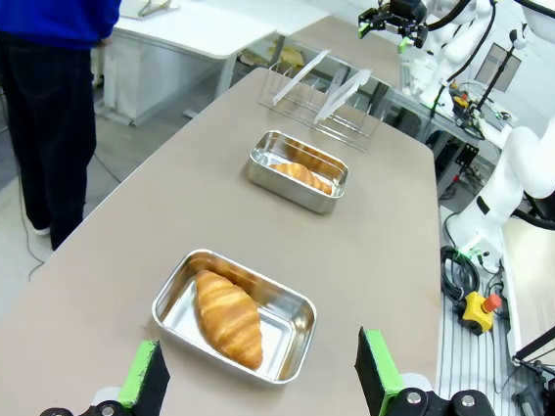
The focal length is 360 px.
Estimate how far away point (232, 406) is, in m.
0.39
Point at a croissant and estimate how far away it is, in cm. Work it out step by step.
Pixel: (228, 312)
Endpoints: (201, 326), (257, 312)
Size in the image = sqrt((257 - 201)^2 + (326 - 312)^2) = 58 px
True size: about 7.2 cm
Distance = focal length * true size / size in the image = 360 * 7.2 / 58 = 44.7 cm
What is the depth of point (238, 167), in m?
0.67
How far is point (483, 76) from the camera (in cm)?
191.6
